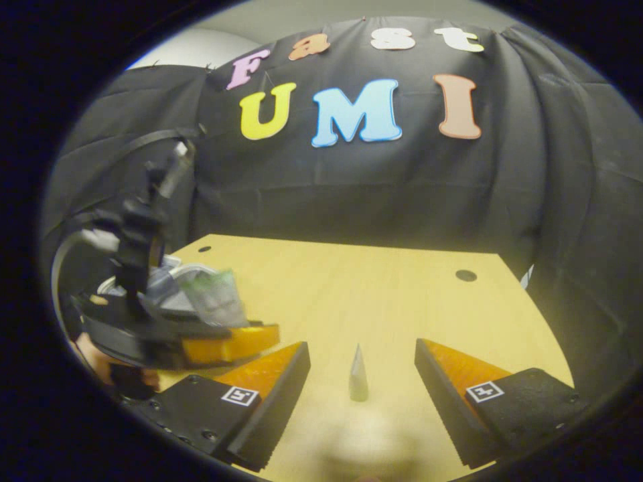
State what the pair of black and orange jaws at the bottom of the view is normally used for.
Gripping and picking up objects

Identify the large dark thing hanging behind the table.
It is a black cloth backdrop.

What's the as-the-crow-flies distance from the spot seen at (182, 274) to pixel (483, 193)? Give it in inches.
36.0 inches.

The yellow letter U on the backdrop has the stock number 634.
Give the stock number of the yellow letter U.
The stock number of the yellow letter U is 634.

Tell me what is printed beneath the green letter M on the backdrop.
The M is blue, not green, and nothing is printed beneath it.

